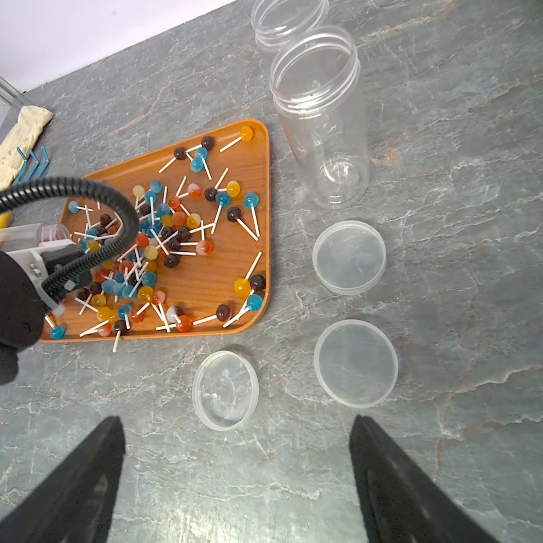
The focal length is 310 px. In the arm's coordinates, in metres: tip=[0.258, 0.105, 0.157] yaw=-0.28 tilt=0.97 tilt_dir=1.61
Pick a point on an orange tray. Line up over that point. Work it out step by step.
Orange tray: pixel (197, 284)
Spot straight below the gripper: (324, 427)
Offset right in the image ~ -0.109 m
Offset up in the image ~ 0.115 m
Image right, in the arm's axes = (cos(yaw), sin(yaw)) = (cos(-0.28), sin(-0.28)) = (0.961, -0.276)
Image up, in the arm's axes = (-sin(yaw), cos(yaw)) = (0.276, 0.961)
Move = offset right * image right + offset up * image up = -0.109 * (0.961, -0.276) + 0.115 * (0.276, 0.961) = (-0.073, 0.141) m
Target = tip + move = (0.258, 0.105) + (-0.073, 0.141) = (0.185, 0.246) m
Length of the move = sqrt((-0.073)**2 + 0.141**2) = 0.159 m
Lined up already (within 0.02 m)? 0.159 >= 0.02, so no
